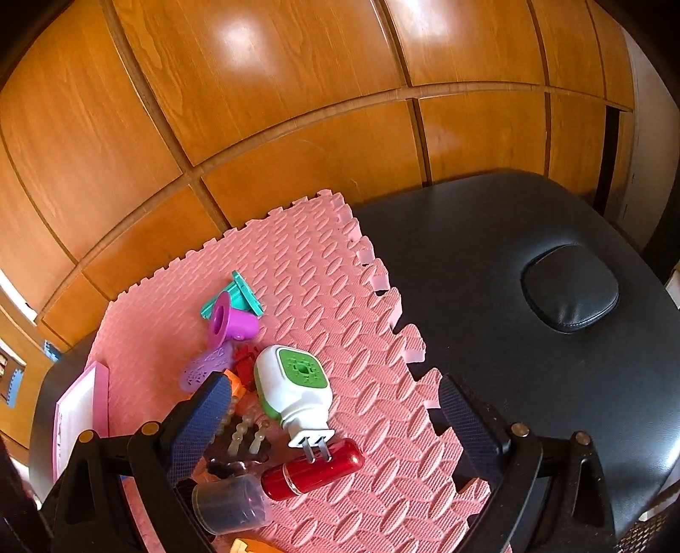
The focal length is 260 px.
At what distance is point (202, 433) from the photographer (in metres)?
0.079

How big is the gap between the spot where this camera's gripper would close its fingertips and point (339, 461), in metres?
0.065

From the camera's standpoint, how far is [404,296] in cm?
24.3

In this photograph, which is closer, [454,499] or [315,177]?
[454,499]

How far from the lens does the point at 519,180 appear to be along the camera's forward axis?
351mm

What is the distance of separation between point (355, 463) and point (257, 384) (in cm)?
8.4

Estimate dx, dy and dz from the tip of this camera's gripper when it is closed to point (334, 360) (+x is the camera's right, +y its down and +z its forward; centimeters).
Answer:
(-0.2, 1.7, 8.8)

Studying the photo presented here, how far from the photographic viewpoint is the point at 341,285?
27.0 centimetres

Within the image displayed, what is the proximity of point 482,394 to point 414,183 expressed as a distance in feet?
1.314

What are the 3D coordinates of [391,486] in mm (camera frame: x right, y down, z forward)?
(38, 126, 137)

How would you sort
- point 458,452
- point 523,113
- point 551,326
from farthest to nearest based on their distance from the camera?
point 523,113 → point 551,326 → point 458,452

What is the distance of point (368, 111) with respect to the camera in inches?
13.39

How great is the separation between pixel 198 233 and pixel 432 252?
40.1 cm

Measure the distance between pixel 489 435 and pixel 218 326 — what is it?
0.242m

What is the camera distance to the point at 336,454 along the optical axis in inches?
5.54

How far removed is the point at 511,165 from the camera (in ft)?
1.402

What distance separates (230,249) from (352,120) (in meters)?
0.286

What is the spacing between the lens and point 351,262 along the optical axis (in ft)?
0.947

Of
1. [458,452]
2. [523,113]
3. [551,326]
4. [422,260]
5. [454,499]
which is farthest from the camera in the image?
[523,113]

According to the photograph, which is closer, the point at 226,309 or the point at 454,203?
the point at 226,309

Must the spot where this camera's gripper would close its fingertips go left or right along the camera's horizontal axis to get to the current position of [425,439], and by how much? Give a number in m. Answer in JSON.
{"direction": "right", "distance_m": 0.061}

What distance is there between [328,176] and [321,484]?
0.426m

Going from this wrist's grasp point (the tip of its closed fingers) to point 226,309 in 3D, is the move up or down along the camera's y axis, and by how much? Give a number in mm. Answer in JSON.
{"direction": "up", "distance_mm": 25}

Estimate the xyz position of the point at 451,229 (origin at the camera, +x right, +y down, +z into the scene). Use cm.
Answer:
(15.2, -8.7, 30.6)

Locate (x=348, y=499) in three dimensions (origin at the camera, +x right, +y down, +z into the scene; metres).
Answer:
(0.009, 0.137, 0.138)

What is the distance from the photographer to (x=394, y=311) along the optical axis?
23.2 cm
